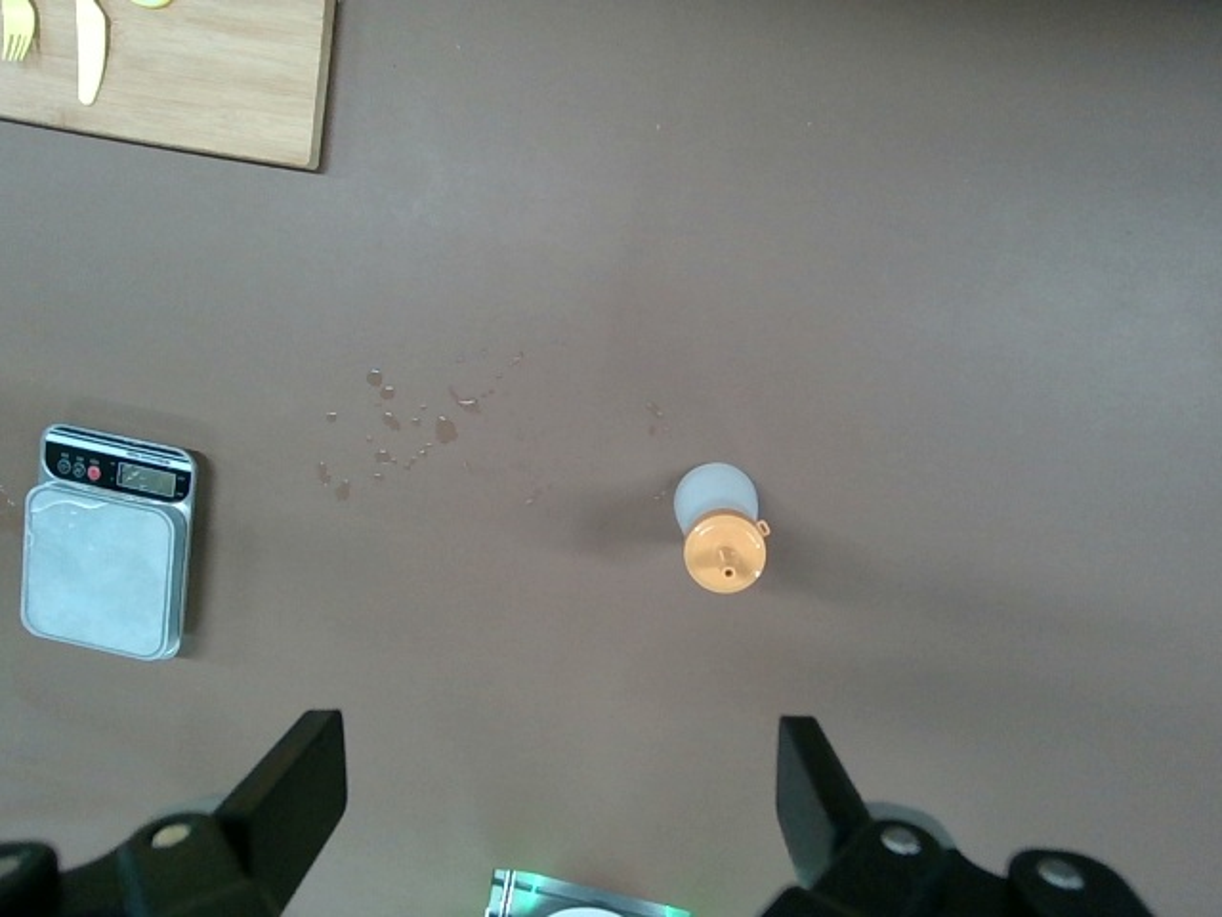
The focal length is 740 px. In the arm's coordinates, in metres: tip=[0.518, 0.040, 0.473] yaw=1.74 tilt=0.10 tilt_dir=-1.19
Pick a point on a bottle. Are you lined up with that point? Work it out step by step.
Bottle: at (722, 528)
Spot straight below the gripper: (655, 454)
Error right in the image ≈ 0.049 m
Error up in the image ≈ -0.027 m
Image right, in the arm's axes = (cos(yaw), sin(yaw)) = (cos(1.74), sin(1.74)) = (-0.168, 0.986)
Image up, in the arm's axes = (-sin(yaw), cos(yaw)) = (-0.986, -0.168)
Move = error right · image right + error up · image up = 0.049 · (-0.168, 0.986) + (-0.027) · (-0.986, -0.168) = (0.018, 0.053) m
Target = tip + move = (0.518, 0.040) + (0.018, 0.053) = (0.536, 0.093) m
Length of the move = √(0.018² + 0.053²) = 0.056 m
Lined up (within 0.02 m)? 0.056 ≥ 0.02, so no
